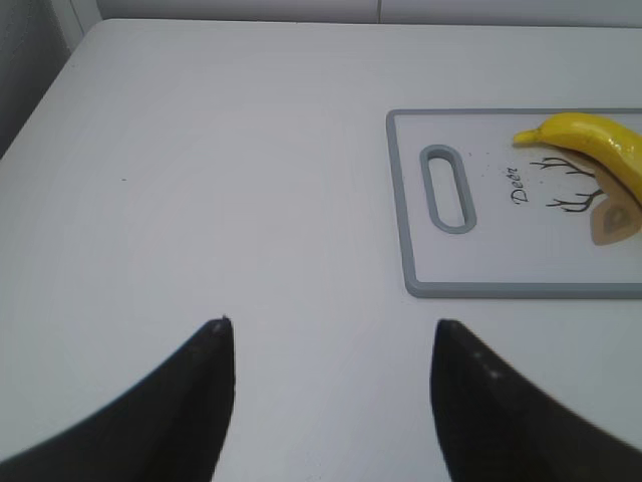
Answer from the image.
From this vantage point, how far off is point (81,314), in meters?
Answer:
0.379 meters
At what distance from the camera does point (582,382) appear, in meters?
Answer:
0.344 meters
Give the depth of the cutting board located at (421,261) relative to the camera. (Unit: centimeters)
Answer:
40.3 centimeters
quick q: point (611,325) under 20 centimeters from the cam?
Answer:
nope
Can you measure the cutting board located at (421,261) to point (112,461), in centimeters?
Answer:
35.2 centimeters
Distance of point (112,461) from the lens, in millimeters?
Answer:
68 millimeters
